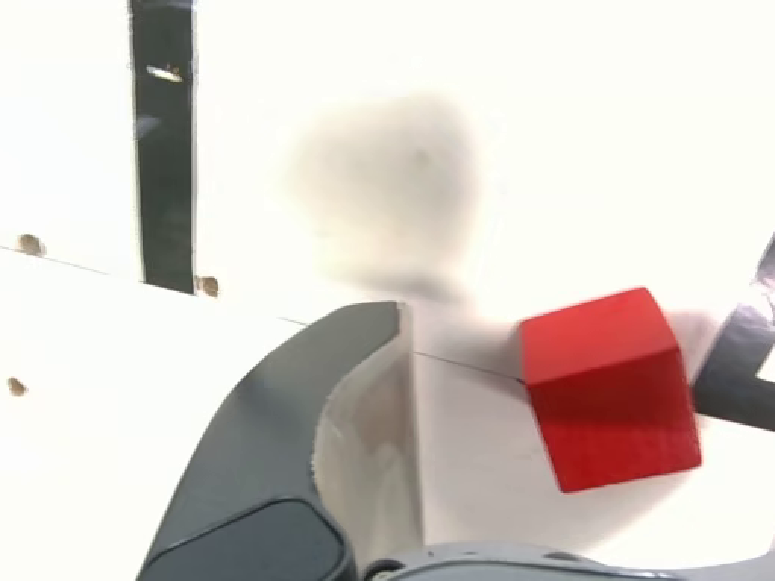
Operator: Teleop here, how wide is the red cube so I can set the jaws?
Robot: 4.0 cm.
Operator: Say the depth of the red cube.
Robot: 15.4 cm.
